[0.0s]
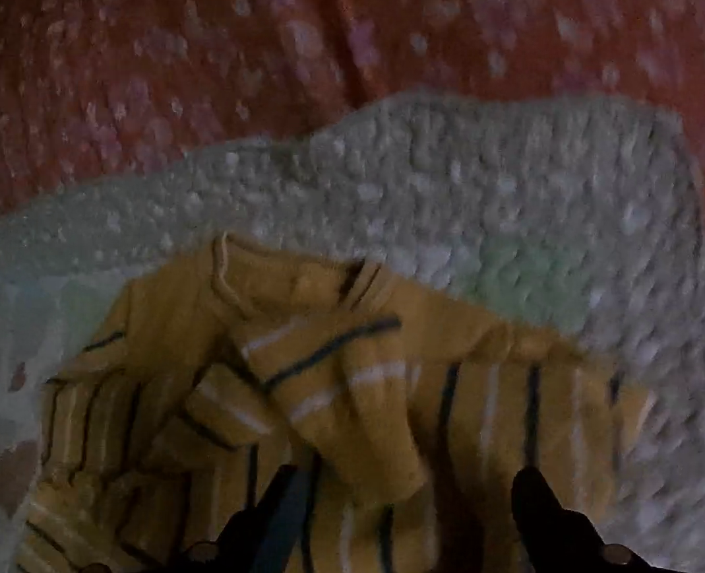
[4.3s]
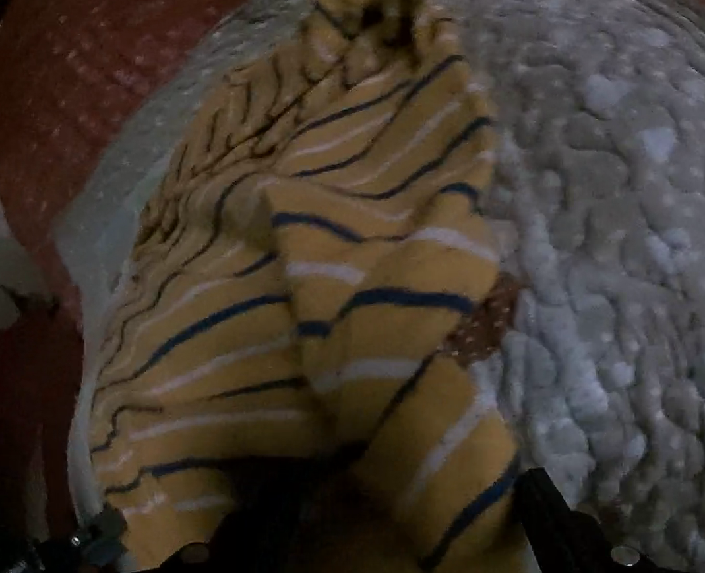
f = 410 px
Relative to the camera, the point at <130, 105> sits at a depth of 52.8 cm.
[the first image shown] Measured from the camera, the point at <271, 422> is 20.8 cm away.
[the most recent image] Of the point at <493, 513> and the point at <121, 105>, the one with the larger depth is the point at <121, 105>.
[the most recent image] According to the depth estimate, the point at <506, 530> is 8.7 cm from the camera.
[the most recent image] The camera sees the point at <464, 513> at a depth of 8.9 cm.
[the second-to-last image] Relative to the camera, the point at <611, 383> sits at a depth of 18.7 cm.
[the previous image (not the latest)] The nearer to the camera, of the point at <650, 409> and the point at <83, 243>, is the point at <650, 409>.
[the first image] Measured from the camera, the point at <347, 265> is 29.2 cm away.
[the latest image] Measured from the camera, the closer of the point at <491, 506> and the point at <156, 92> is the point at <491, 506>.
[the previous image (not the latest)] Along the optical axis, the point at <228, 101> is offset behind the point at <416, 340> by 4.1 cm.
